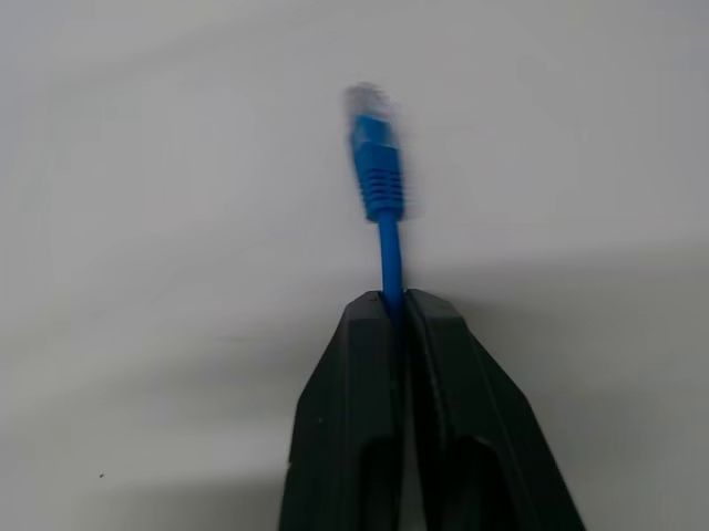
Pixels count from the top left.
the plug @ 376,155 camera distance = 3.9 inches
the spot at pixel 348,174 distance from lens = 4.6 inches
dist the plug @ 376,155 to the spot at pixel 348,174 = 0.7 inches
larger camera distance the spot at pixel 317,391 or the spot at pixel 486,278 = the spot at pixel 486,278
direct distance the spot at pixel 317,391–the spot at pixel 181,447 = 1.9 inches
